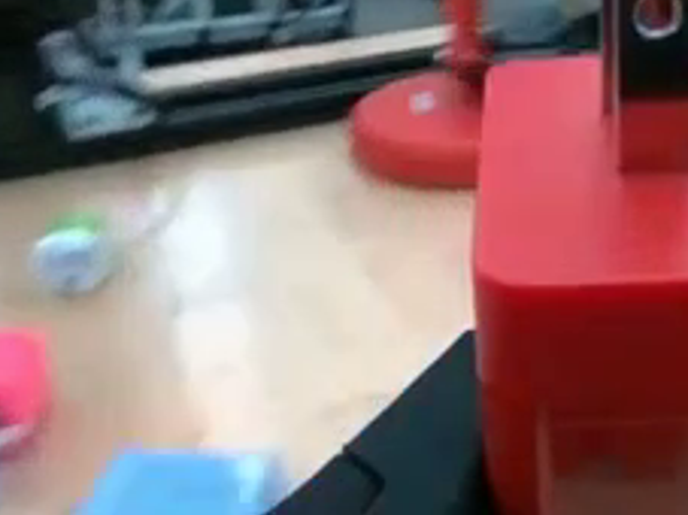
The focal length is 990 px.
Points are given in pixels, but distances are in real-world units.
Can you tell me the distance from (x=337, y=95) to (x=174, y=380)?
30.0 centimetres

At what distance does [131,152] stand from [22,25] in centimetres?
9.8

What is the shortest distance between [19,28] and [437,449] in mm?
587

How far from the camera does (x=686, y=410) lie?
0.223 ft

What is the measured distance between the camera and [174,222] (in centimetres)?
56.9

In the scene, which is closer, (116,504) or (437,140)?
(116,504)

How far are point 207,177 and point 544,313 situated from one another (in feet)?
1.84

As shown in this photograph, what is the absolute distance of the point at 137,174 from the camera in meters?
0.63

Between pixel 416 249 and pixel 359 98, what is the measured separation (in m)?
0.20

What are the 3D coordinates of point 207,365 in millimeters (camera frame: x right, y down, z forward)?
(-56, 46, 443)

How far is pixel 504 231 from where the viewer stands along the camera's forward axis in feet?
0.24

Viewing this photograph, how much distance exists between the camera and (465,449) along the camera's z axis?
0.08 meters

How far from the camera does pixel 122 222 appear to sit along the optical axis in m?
0.58

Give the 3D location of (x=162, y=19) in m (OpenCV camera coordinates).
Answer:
(-0.378, -0.511, 2.179)

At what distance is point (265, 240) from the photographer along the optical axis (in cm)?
53.9

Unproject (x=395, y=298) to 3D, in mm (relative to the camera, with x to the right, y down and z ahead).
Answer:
(26, 19, 471)

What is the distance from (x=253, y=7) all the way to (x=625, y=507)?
2.24m

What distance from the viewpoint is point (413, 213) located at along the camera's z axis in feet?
1.80

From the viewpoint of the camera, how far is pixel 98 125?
0.65 m
